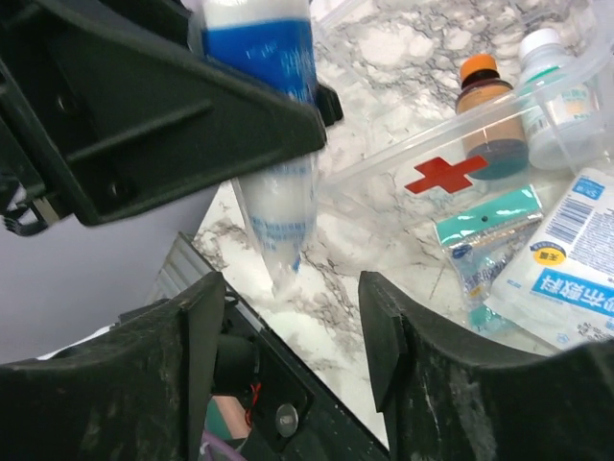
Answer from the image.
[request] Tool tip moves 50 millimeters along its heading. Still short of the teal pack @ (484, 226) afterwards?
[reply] Yes.
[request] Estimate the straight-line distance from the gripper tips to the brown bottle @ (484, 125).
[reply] The brown bottle @ (484, 125) lies roughly 139 millimeters from the fingertips.
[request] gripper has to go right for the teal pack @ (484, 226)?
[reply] Yes.
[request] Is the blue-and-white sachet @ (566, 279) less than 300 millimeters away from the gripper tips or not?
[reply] Yes.
